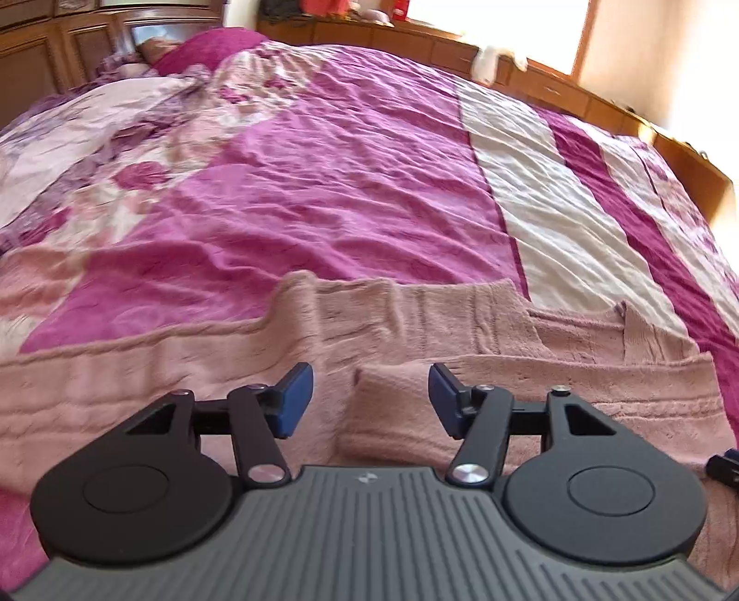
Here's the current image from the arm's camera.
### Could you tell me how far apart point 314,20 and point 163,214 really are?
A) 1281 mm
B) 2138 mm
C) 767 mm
B

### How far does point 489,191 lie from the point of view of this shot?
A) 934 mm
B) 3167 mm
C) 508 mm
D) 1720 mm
C

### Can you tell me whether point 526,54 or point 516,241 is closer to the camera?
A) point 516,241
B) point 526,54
A

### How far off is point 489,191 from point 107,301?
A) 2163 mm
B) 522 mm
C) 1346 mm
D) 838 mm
B

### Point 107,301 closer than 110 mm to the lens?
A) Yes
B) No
B

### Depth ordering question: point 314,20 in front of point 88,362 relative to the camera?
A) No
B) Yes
A

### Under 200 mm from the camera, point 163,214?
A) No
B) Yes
A

